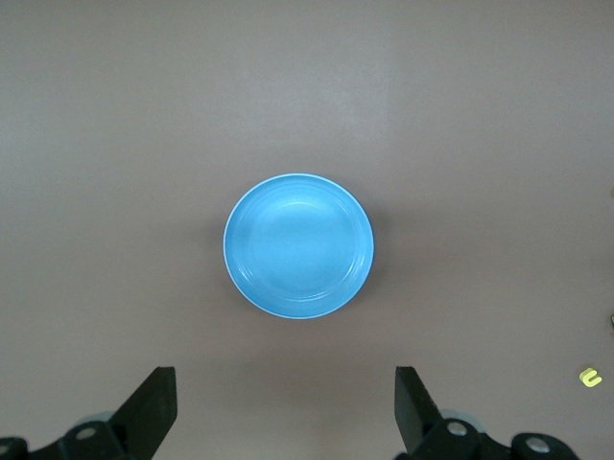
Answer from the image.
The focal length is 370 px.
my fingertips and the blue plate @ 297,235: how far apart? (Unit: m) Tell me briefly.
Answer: The distance from the fingertips to the blue plate @ 297,235 is 0.350 meters.
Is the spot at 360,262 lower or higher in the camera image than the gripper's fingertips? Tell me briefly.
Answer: The spot at 360,262 is higher in the camera image.
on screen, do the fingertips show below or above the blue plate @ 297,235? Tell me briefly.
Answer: The fingertips appear below the blue plate @ 297,235 in the picture.
